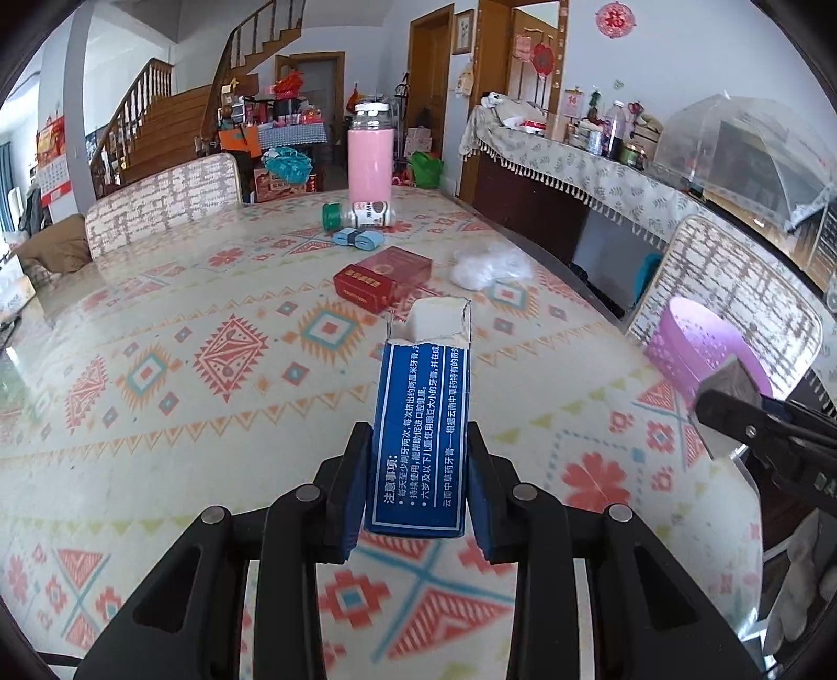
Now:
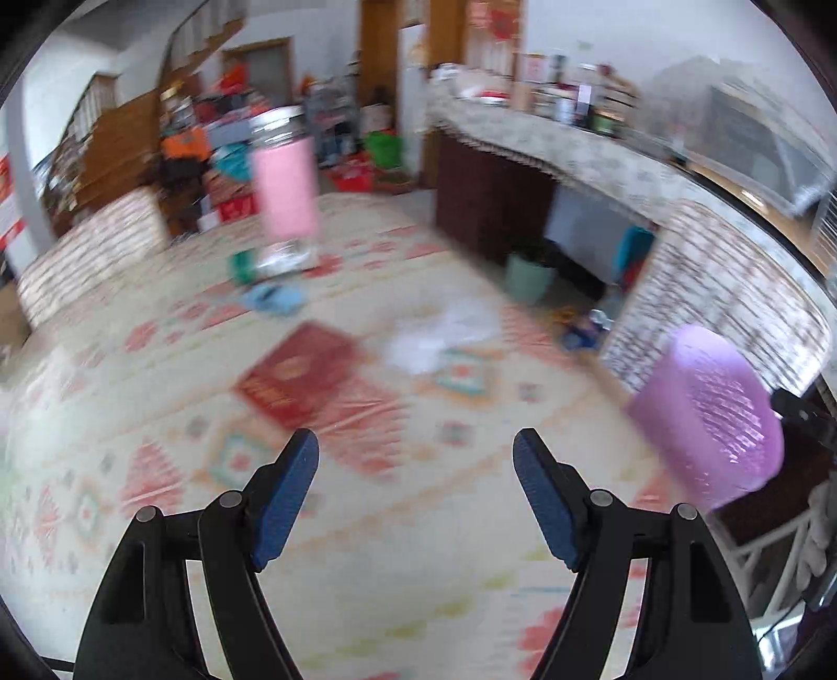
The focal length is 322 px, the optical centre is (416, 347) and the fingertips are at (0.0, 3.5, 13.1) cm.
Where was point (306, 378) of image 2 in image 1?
[394, 275]
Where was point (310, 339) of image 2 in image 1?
[396, 255]
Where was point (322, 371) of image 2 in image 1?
[406, 274]
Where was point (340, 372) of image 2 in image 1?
[419, 278]
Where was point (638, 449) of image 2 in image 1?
[643, 361]
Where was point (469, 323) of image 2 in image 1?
[514, 265]
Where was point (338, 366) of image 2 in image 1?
[418, 273]
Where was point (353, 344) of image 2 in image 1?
[431, 264]
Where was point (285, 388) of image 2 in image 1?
[379, 277]
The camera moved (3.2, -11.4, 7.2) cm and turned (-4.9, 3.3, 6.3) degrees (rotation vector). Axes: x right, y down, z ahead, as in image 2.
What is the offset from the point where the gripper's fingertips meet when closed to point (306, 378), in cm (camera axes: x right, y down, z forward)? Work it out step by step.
Same point in image 1: (394, 275)
Lens distortion: small
Without the rotation = (394, 275) rotated by (4.9, -3.3, -6.3) degrees = (365, 249)
Parallax in y = 249 − 378 = -129 px
Pixels from centre = 249 − 347 = -98 px
Depth = (focal length × move down − pixels from centre × move ahead) ÷ parallax = (322 × (-11.4) − (-98) × 7.2) ÷ (-129) = (-3670.8 − (-705.6)) ÷ (-129) = -2965.2 ÷ (-129) = 23.0 cm
Right of the camera ≈ -8.2 cm
Down from the camera ≈ 2.3 cm
From the fingertips = (right, down, depth) − fingertips = (-8.2, 2.3, 23.0) − (0.0, 3.5, 13.1) = (-8.2, -1.2, 9.9) cm
Is that point where the fingertips would close? no
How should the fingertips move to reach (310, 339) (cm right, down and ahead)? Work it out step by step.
Same point in image 1: (396, 255)
Lens distortion: small
Without the rotation = (396, 255) rotated by (4.9, -3.3, -6.3) degrees = (365, 228)
Parallax in y = 228 − 339 = -111 px
Pixels from centre = 228 − 347 = -119 px
Depth = (focal length × move down − pixels from centre × move ahead) ÷ parallax = (322 × (-11.4) − (-119) × 7.2) ÷ (-111) = (-3670.8 − (-856.8)) ÷ (-111) = -2814 ÷ (-111) = 25.4 cm
Right of the camera ≈ -8.7 cm
Down from the camera ≈ -0.7 cm
From the fingertips = (right, down, depth) − fingertips = (-8.7, -0.7, 25.4) − (0.0, 3.5, 13.1) = (-8.7, -4.2, 12.3) cm
Is that point where the fingertips would close? no
